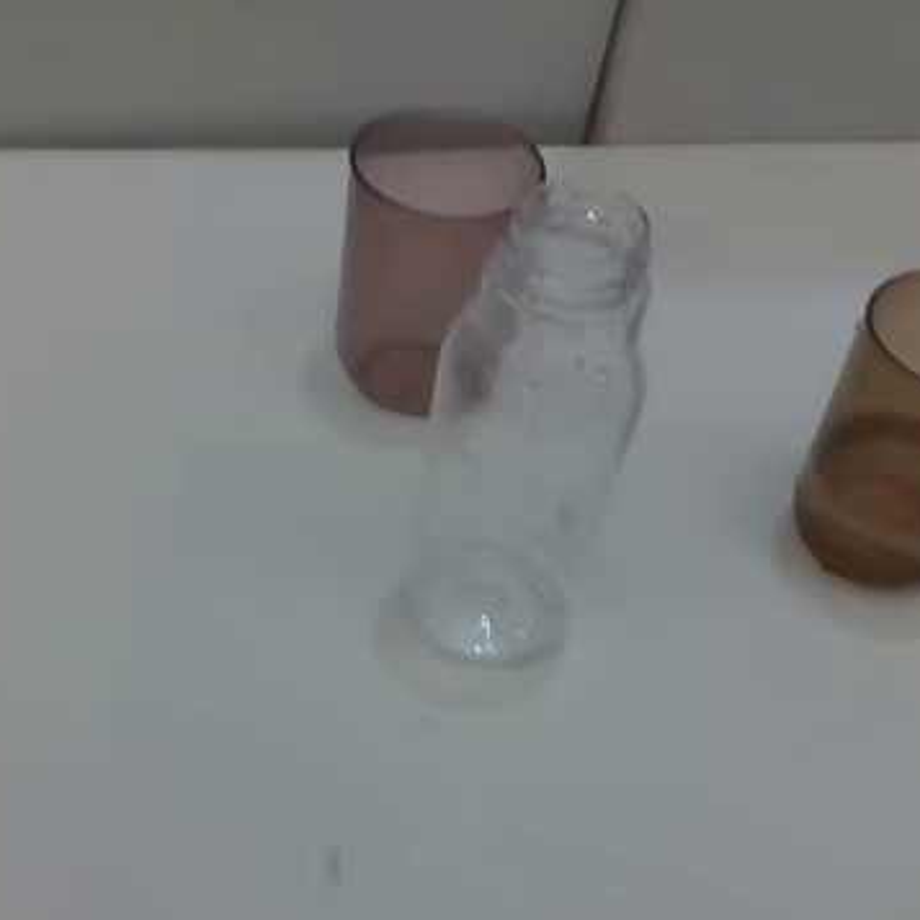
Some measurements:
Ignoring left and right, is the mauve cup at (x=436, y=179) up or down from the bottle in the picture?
Up.
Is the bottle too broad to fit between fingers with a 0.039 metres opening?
Yep.
